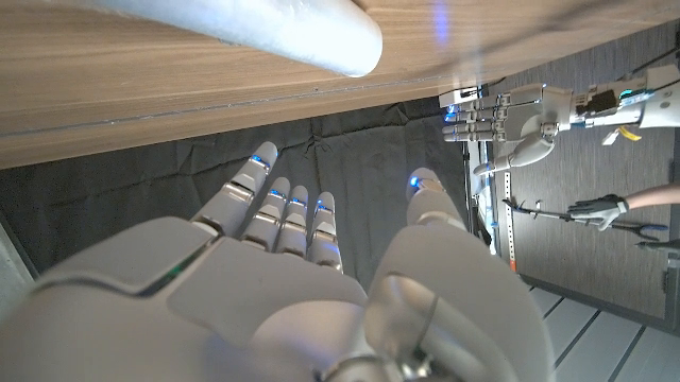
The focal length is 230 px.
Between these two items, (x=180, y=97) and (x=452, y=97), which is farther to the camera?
(x=452, y=97)

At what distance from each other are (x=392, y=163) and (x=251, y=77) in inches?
30.48

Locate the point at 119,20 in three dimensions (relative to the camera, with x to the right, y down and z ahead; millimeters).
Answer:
(-136, -102, 148)

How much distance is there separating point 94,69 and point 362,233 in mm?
891

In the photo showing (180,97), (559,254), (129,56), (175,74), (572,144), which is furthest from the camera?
(559,254)

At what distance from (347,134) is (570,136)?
1.519 meters

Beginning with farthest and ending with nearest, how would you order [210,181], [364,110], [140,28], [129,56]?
[364,110] > [210,181] > [129,56] > [140,28]

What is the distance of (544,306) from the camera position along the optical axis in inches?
68.15

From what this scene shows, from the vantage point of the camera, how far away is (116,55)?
0.183 meters

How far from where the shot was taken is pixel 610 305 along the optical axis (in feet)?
4.980

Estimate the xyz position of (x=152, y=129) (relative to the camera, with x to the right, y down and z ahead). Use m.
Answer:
(-0.334, -0.113, 0.429)

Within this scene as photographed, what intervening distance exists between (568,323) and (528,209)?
2.393 ft

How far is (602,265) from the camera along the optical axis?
1502 mm

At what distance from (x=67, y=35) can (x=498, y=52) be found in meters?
0.607

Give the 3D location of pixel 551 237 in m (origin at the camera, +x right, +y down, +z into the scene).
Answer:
(1.548, 0.267, 1.683)

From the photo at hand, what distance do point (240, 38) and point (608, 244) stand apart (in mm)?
2207

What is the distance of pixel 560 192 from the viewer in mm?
1558

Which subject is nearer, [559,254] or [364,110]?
[364,110]

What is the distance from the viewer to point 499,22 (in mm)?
308

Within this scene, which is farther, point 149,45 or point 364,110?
point 364,110

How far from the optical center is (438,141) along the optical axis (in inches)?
42.42

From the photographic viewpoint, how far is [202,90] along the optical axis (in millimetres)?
299

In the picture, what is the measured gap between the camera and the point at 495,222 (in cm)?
204.0
